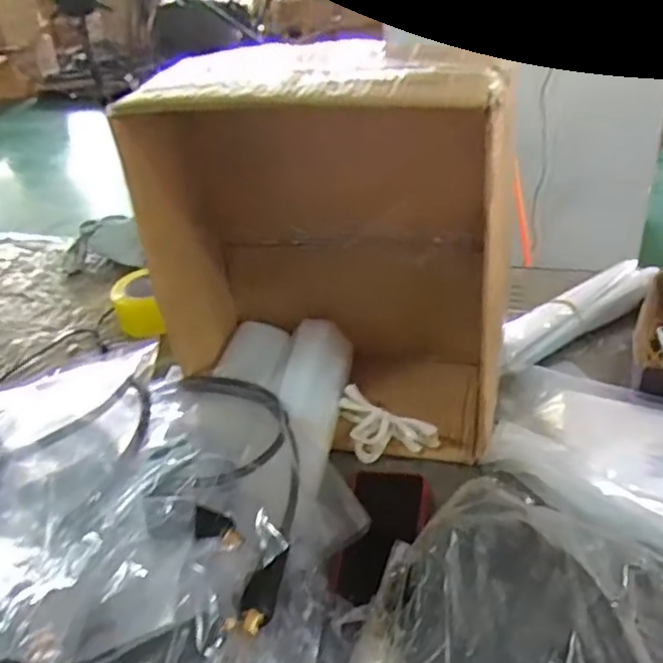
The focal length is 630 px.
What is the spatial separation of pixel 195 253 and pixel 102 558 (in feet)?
1.199

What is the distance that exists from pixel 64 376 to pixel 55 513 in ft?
0.669

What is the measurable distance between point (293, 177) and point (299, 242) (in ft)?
0.251

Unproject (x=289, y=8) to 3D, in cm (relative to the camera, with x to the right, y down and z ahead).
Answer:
(-9.6, -74.3, 145.4)

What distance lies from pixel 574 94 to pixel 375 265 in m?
0.874

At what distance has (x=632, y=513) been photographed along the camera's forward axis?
0.565 meters

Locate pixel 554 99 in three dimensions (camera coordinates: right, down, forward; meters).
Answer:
(0.479, -0.499, 1.361)

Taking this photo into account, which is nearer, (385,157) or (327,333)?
(385,157)

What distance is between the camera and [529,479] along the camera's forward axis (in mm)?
643

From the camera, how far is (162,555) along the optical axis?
1.506 feet

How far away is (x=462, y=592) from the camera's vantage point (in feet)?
1.655

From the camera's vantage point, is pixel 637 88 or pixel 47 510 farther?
pixel 637 88

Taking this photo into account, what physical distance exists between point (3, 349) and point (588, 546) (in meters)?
0.866

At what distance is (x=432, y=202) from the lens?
684 millimetres

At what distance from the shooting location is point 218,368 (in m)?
0.781

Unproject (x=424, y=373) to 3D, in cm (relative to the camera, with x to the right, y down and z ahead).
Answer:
(11.5, 5.2, 78.2)

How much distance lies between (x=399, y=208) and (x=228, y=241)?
0.225 meters

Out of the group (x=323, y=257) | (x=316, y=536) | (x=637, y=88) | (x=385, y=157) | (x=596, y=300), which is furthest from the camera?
(x=637, y=88)

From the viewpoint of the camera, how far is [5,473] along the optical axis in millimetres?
470

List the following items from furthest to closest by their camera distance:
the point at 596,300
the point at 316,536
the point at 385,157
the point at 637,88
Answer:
the point at 637,88 > the point at 596,300 > the point at 385,157 > the point at 316,536

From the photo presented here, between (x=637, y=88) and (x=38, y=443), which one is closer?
(x=38, y=443)

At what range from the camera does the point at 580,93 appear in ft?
4.462

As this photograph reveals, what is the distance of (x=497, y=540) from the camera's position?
1.750ft
